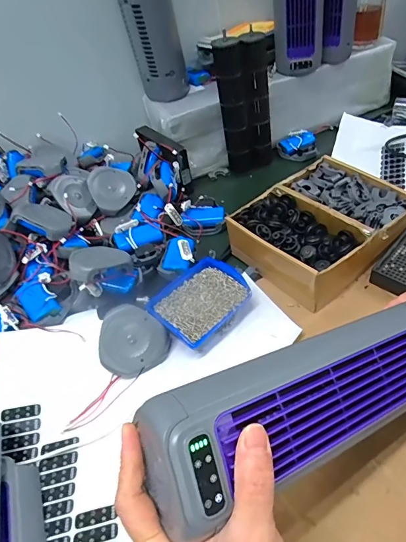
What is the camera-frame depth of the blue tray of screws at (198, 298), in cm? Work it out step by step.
Opposite edges: (233, 266), (170, 332)
Physical size across the line of sight ≈ 11.3 cm
Size in the image = √((233 - 170)² + (332 - 266)²) = 91 px
Focal length ≈ 380 px
Depth = focal length × physical size / size in the image = 380 × 11.3 / 91 = 47.2 cm
